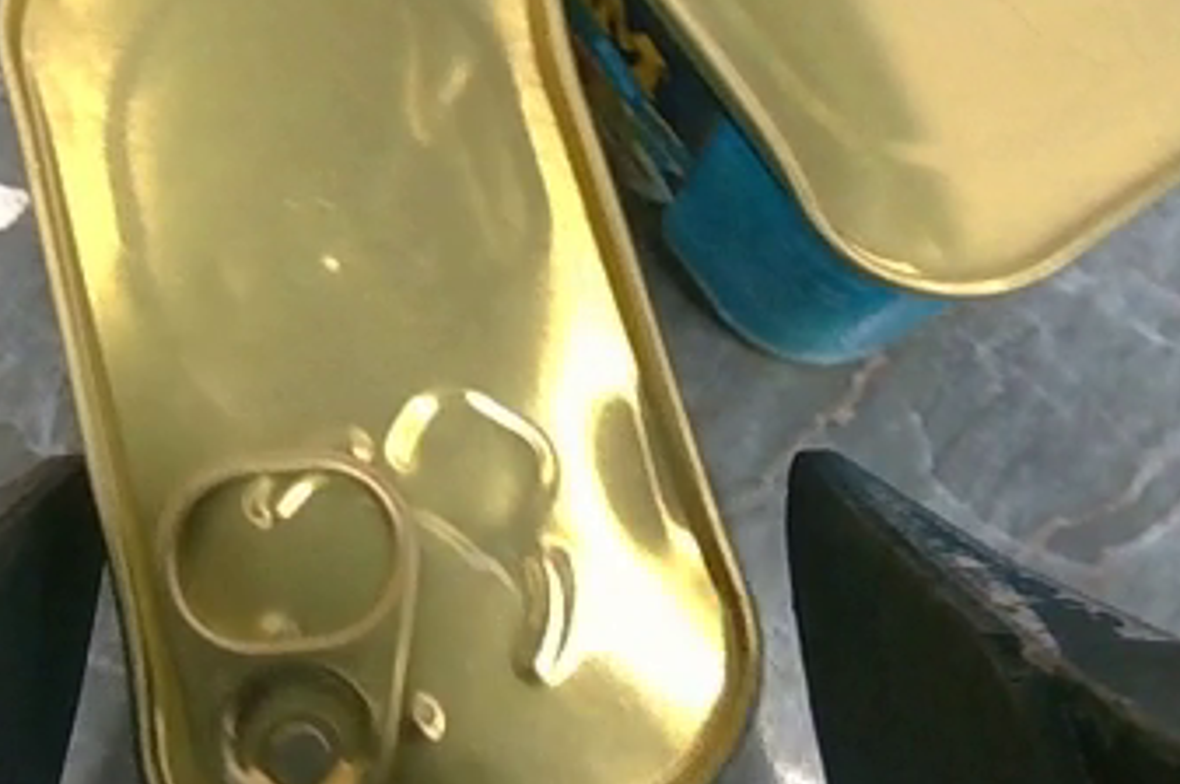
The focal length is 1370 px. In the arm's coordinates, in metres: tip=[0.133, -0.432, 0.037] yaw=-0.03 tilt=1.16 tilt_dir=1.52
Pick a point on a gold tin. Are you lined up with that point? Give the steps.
Gold tin: pixel (442, 628)
Where the gripper would land if it went straight down: (437, 489)
Gap right in the picture ≈ 0.000 m
Gap up in the picture ≈ -0.017 m
Picture right, in the arm's axes = (cos(yaw), sin(yaw)) = (cos(-0.03), sin(-0.03)) = (1.000, -0.030)
Picture up, in the arm's axes = (-sin(yaw), cos(yaw)) = (0.030, 1.000)
Move = gap right × picture right + gap up × picture up = 0.000 × (1.000, -0.030) + (-0.017) × (0.030, 1.000) = (-0.001, -0.017) m
Target = tip + move = (0.133, -0.432) + (-0.001, -0.017) = (0.132, -0.449) m
Length of the move = √((-0.001)² + (-0.017)²) = 0.017 m
Lined up (within 0.02 m)? 0.017 < 0.02, so yes
